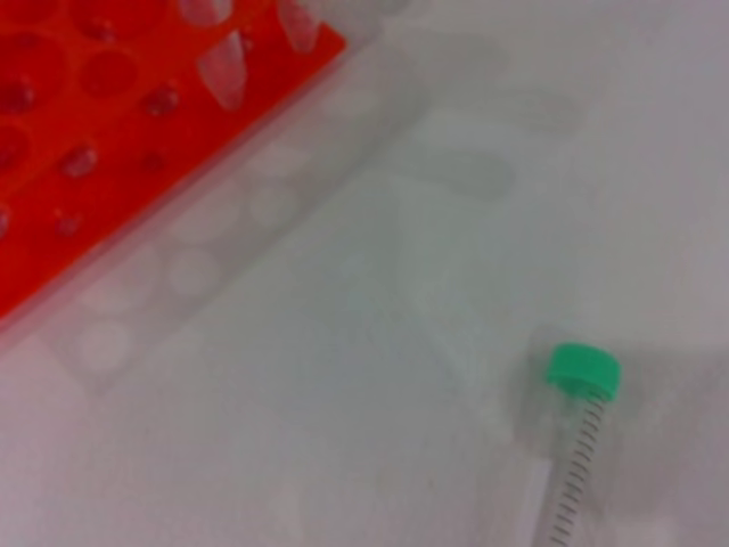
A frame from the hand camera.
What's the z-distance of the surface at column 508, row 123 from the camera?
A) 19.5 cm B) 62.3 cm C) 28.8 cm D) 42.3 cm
C
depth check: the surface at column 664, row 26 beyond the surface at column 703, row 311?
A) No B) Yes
B
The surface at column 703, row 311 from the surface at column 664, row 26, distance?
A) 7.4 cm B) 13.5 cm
B
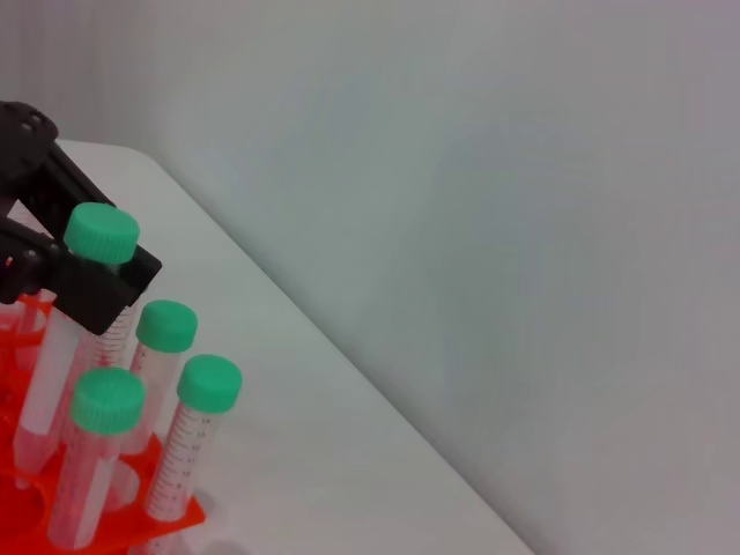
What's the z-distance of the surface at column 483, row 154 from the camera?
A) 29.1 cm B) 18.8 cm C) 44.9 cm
C
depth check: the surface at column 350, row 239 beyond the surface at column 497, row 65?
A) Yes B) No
A
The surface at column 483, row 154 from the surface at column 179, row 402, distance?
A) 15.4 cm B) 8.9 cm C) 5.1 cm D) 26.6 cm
D
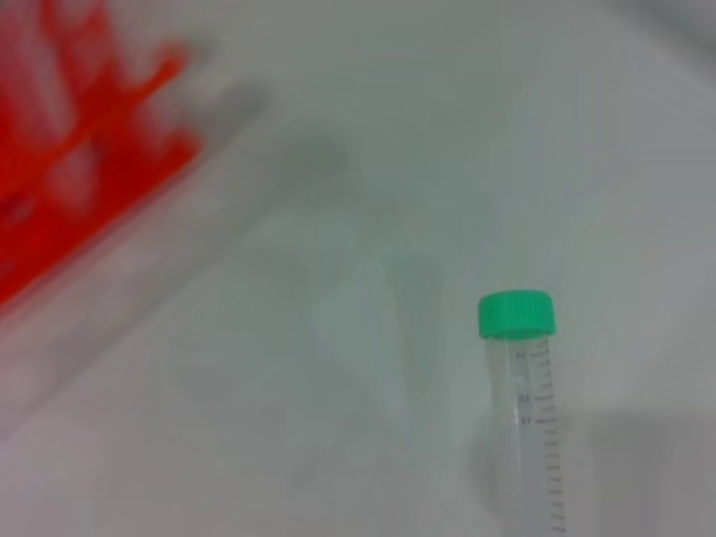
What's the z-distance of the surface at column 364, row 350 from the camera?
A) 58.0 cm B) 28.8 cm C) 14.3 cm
B
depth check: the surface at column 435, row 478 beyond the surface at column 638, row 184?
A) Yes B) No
B
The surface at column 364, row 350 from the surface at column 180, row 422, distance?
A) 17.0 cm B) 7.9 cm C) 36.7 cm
B
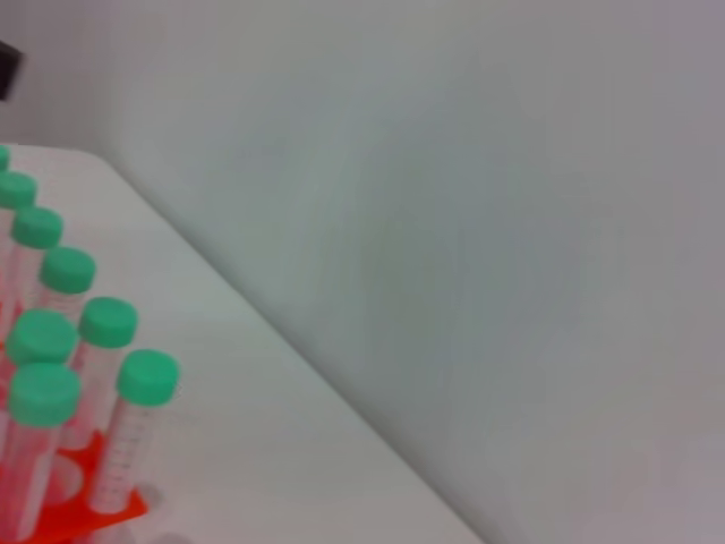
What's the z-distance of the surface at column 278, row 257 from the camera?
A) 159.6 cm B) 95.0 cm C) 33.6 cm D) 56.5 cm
D
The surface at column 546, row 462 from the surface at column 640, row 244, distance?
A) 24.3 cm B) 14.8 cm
B
